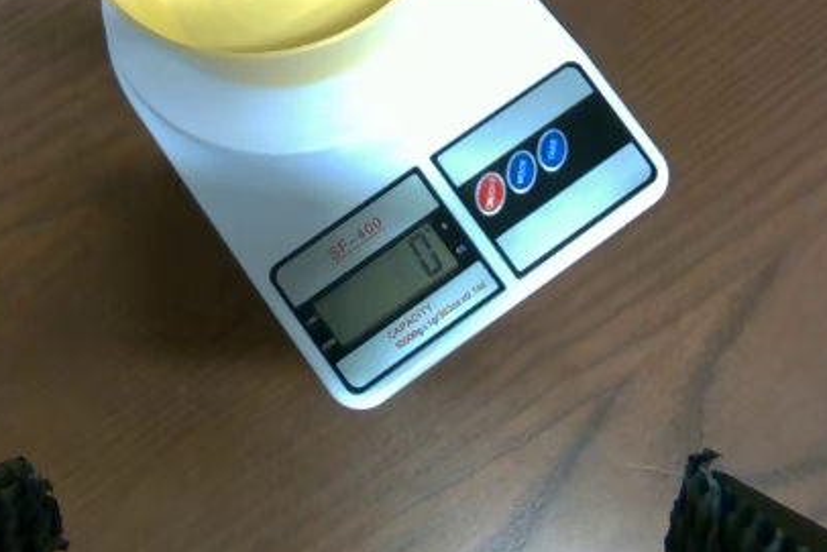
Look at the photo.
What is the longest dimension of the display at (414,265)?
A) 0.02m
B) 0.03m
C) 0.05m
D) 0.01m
C)
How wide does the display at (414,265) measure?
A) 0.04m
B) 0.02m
B)
